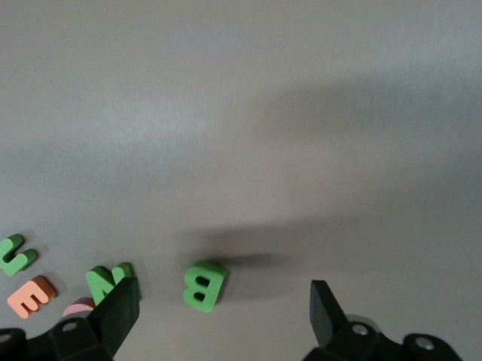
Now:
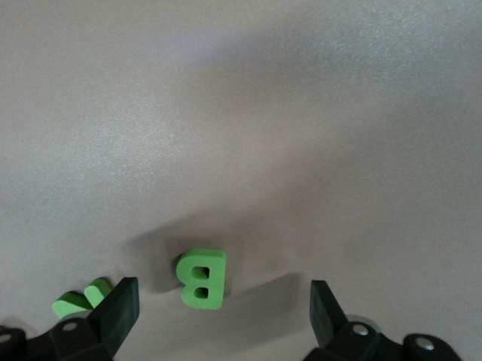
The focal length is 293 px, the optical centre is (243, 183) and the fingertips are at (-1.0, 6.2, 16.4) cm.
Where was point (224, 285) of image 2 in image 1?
[218, 295]
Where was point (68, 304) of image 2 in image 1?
[98, 277]
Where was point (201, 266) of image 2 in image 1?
[204, 277]
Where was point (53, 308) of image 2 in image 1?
[86, 276]
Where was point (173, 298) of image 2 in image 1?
[176, 294]
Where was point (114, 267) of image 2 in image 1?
[138, 257]
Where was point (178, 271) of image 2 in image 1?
[186, 275]
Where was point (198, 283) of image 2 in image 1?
[198, 289]
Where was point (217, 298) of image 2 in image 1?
[210, 304]
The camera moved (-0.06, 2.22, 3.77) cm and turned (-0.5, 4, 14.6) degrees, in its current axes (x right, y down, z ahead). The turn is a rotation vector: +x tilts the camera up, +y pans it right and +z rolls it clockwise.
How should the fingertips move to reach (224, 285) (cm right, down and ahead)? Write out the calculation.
Same point in image 1: (218, 295)
Lens distortion: small
Corrected for the turn = (218, 295) rotated by (0.5, -4, -14.6) degrees = (226, 298)
Shift in y = 298 − 285 = 13 px
Pixels from centre = 298 − 183 = 115 px
Depth = (focal length × move down − pixels from centre × move ahead) / shift = (293 × 2.22 − 115 × 3.77) / 13 = (650.46 − 433.55) / 13 = 216.91 / 13 = 16.7 cm
Right of the camera = (x − centre x) × depth / focal length = (224 − 243) × 16.7 / 293 = -1.1 cm
Down from the camera = (y − centre y) × depth / focal length = (285 − 183) × 16.7 / 293 = 5.8 cm
From the fingertips = (right, down, depth) − fingertips = (-1.1, 5.8, 16.7) − (-1.0, 6.2, 16.4) = (-0.1, -0.4, 0.3) cm
If I closed now, would that point be between the fingertips? yes
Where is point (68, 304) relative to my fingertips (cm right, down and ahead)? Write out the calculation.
Same point in image 1: (98, 277)
Lens distortion: small
Corrected for the turn = (98, 277) rotated by (0.5, -4, -14.6) degrees = (102, 315)
Shift in x = 102 − 68 = 34 px
Pixels from centre = 102 − 243 = -141 px
Depth = (focal length × move right − pixels from centre × move ahead) / shift = (293 × (-0.06) − (-141) × 3.77) / 34 = (-17.58 − (-531.57)) / 34 = 513.99 / 34 = 15.1 cm
Right of the camera = (x − centre x) × depth / focal length = (68 − 243) × 15.1 / 293 = -9.0 cm
Down from the camera = (y − centre y) × depth / focal length = (304 − 183) × 15.1 / 293 = 6.2 cm
From the fingertips = (right, down, depth) − fingertips = (-9.0, 6.2, 15.1) − (-1.0, 6.2, 16.4) = (-8.0, 0.0, -1.3) cm
If I closed now, would that point be between the fingertips? no
